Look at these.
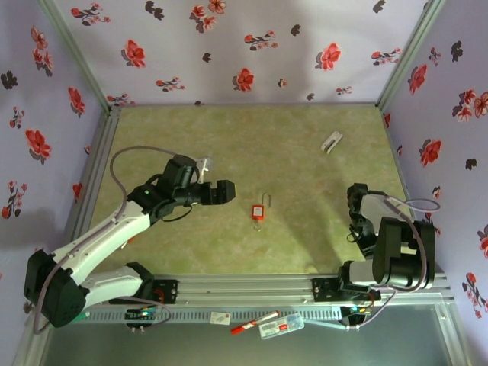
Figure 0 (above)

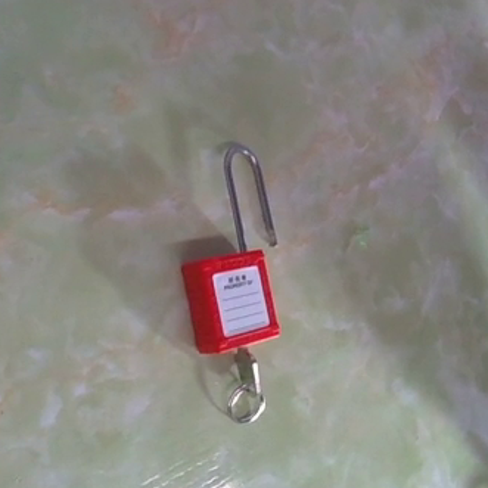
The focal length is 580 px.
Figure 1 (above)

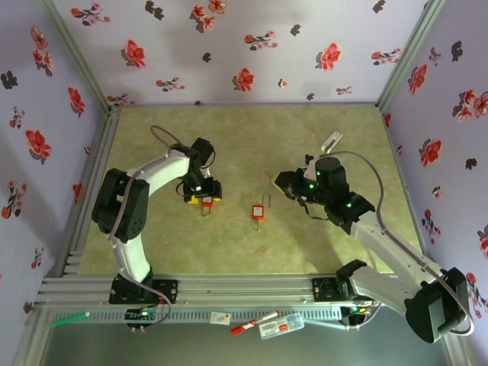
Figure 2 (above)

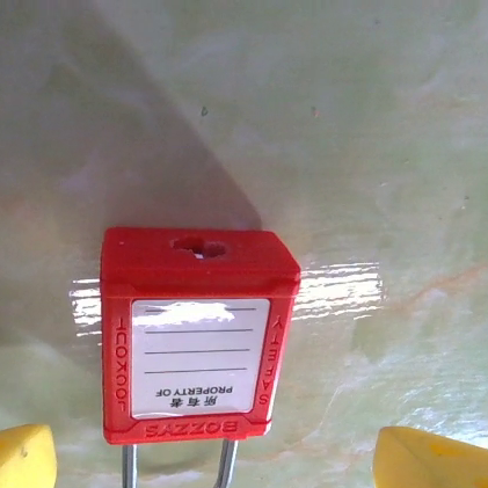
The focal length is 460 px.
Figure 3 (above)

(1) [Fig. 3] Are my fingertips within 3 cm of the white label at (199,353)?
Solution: Yes
